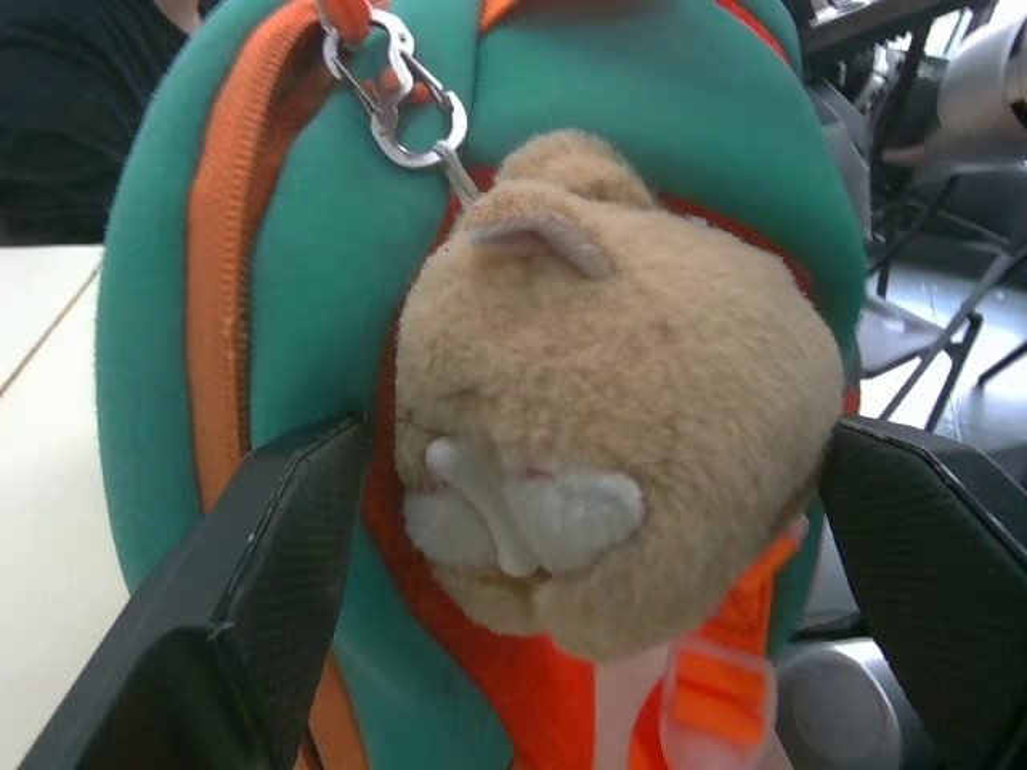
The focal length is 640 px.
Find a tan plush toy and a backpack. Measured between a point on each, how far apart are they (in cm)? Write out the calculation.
Tan plush toy: at (618, 372), depth ≈ 7.9 cm
Backpack: at (268, 239), depth ≈ 9.3 cm
Gap in the image plane ≈ 5.3 cm
Depth gap = 9.3 - 7.9 = 1.4 cm
Distance = sqrt(gap in the image plane^2 + depth gap^2) = sqrt(5.3^2 + 1.4^2) = 5.5 cm
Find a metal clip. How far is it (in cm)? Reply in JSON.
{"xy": [382, 108], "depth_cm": 9.9}
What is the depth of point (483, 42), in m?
0.108
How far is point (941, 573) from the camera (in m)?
0.070
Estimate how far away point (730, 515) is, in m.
0.081
